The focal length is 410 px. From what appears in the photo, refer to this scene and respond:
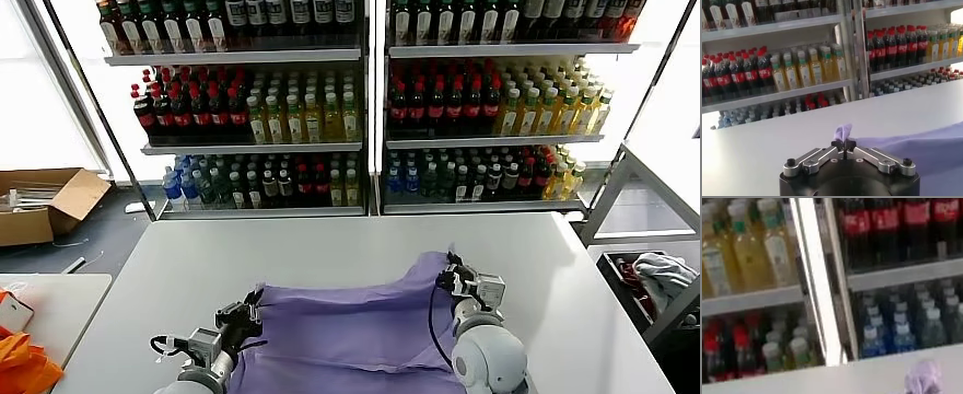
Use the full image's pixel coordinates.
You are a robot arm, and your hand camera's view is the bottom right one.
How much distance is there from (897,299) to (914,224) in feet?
0.973

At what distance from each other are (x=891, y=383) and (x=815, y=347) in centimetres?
55.3

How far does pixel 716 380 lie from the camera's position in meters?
1.074

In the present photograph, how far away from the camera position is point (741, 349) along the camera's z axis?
1062 mm

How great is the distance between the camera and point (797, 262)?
2.954 feet

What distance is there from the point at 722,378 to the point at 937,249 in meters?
0.620

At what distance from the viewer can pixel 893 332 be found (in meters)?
1.055

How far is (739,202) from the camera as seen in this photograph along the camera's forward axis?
989 mm

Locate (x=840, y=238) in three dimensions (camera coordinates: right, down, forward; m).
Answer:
(0.021, -0.127, 0.934)

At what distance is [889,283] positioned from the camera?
0.972 m

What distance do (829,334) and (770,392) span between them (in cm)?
46.6

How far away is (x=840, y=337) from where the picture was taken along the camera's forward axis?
0.974 metres

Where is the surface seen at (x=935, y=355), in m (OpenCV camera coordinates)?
(0.115, 0.067, 0.446)

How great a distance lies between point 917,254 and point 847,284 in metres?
0.185

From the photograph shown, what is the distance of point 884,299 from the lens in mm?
1230

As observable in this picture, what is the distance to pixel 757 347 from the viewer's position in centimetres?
109.4

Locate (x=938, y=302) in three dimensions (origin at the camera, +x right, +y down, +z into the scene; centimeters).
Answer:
(29.7, 1.7, 111.2)
